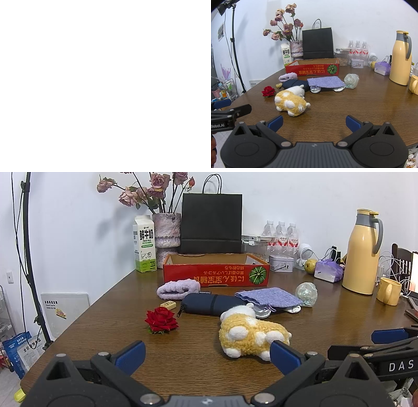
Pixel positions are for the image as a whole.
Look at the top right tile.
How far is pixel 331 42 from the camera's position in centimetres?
65.9

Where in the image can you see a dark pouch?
[293, 83]

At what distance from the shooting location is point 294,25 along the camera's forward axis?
60.0 centimetres

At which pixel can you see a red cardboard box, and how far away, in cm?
[313, 69], 54.5 cm

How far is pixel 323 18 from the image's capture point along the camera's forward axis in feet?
2.182

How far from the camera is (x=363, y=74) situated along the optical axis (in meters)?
0.542

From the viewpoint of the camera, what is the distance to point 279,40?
2.792ft

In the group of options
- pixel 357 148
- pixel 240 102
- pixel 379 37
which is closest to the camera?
pixel 357 148

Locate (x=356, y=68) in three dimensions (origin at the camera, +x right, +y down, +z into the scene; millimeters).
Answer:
(323, -194, 681)

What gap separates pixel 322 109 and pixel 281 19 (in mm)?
717

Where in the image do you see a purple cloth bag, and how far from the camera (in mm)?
[325, 81], 388 mm

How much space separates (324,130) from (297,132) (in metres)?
0.062

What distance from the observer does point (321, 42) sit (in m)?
0.687

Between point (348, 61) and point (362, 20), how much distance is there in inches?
16.65

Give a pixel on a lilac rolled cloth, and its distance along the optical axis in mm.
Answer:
(287, 77), 475 mm

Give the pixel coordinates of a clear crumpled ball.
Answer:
[351,80]

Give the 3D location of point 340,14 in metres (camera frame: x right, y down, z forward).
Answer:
(0.227, -0.689, 0.608)

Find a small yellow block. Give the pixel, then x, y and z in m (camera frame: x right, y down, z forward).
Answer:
(279, 84), at (-0.178, -0.040, 0.452)

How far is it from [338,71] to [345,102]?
27.3cm

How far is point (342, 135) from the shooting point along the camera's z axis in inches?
7.50

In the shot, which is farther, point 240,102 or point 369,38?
point 369,38

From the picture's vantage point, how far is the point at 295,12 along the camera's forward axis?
2.212 ft

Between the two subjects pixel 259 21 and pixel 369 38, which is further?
pixel 259 21
